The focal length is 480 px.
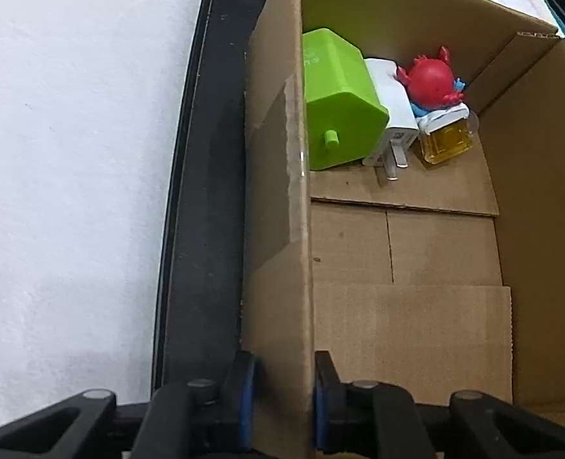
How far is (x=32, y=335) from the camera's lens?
194 millimetres

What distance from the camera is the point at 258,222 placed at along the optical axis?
6.95 inches

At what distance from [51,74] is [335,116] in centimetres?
15.8

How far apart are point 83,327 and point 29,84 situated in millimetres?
137

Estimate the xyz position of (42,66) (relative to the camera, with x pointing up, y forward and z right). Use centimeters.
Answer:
(9.3, 23.5, -13.5)

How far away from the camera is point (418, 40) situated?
228mm

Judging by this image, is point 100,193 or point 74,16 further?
point 74,16

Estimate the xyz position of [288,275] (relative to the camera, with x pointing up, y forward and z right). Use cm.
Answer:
(-1.4, 14.2, 0.2)

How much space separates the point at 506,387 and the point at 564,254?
79 mm

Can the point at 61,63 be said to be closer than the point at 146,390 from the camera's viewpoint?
No

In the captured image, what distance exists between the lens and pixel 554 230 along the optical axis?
0.222 m

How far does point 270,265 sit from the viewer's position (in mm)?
158

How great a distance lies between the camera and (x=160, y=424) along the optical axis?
78mm

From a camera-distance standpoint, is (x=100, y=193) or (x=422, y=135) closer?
(x=100, y=193)

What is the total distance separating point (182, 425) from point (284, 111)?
112mm

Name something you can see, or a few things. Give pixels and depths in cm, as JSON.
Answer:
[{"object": "white plug", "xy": [392, 120], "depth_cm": 22.5}, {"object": "green block", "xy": [337, 107], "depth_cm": 20.5}, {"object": "red crab toy", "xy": [430, 78], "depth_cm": 23.4}, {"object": "black tray", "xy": [193, 181], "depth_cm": 23.7}, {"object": "yellow cube", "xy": [446, 136], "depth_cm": 25.2}, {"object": "open cardboard box", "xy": [289, 206], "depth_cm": 14.6}]

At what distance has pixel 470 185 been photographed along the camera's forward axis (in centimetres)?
26.8

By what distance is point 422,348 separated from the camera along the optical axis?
227 mm
